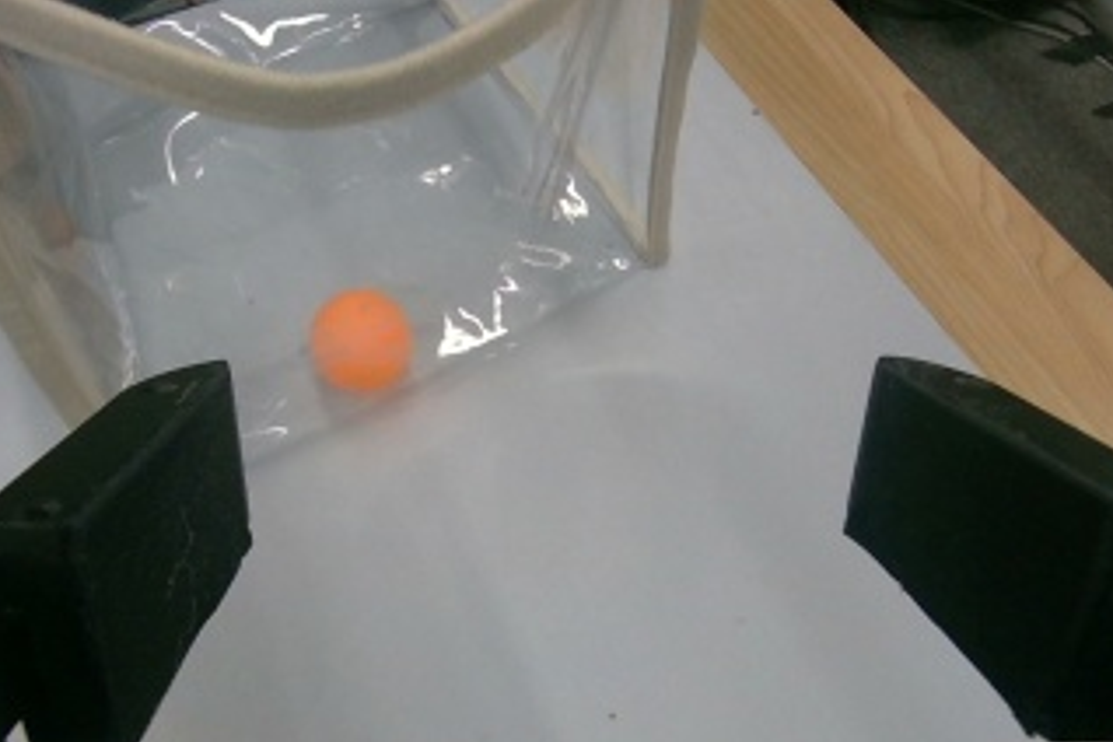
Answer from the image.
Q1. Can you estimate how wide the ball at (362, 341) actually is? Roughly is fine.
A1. 0.04 meters

